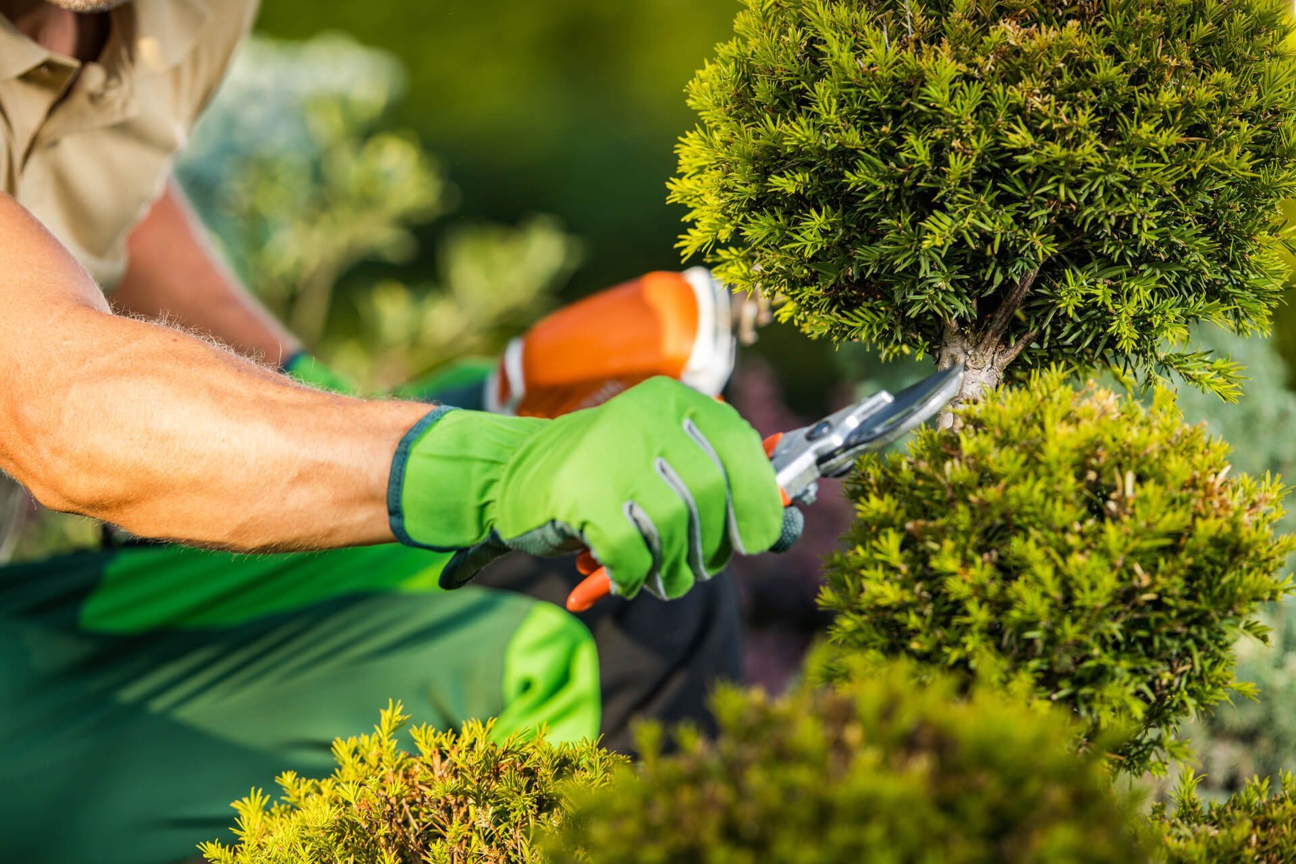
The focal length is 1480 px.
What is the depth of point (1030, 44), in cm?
64.1
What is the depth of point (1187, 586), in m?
0.62
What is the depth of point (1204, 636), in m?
0.62
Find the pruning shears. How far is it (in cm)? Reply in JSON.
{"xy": [819, 453], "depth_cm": 66.2}
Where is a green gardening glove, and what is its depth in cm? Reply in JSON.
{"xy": [590, 487], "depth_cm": 64.6}
